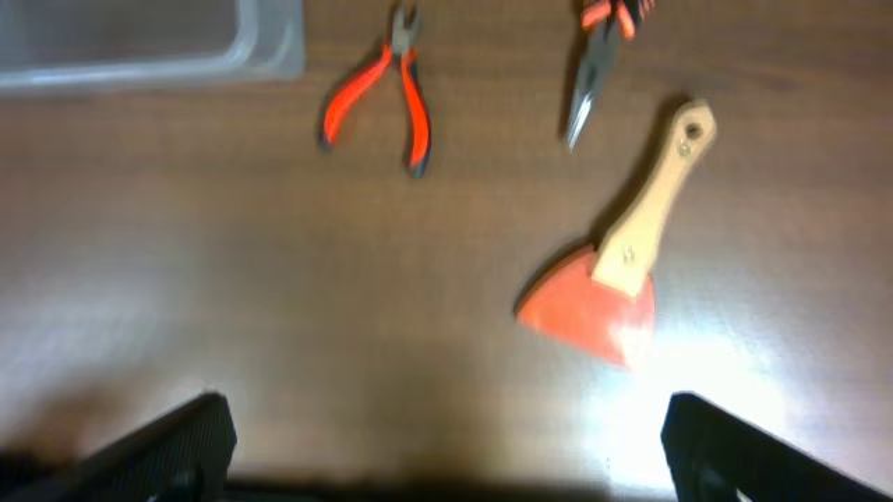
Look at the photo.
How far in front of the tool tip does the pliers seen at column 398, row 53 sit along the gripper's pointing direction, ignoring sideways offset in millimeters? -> 258 mm
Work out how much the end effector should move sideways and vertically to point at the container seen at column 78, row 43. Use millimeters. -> Left: 269 mm, then up: 72 mm
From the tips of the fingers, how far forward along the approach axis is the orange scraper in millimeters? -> 208 mm
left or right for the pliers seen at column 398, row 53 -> Left
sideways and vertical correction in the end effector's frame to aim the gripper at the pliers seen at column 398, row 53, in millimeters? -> Left: 31 mm, then up: 65 mm
